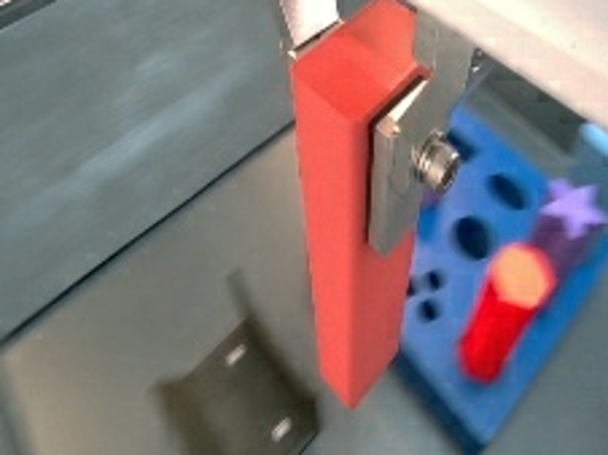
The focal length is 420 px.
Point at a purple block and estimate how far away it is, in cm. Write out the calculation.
Location: (571, 222)
Edges: (539, 218), (594, 240)
Size in pixels = sqrt((594 - 539)**2 + (240 - 218)**2) = 59 px
True size ~ 4.7 cm
Distance = focal length * true size / size in pixels = 420 * 4.7 / 59 = 33.5 cm
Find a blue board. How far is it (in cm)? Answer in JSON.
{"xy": [496, 197], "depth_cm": 48.6}
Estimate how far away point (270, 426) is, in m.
0.397
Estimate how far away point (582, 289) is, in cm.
40.5
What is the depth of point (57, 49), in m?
0.490
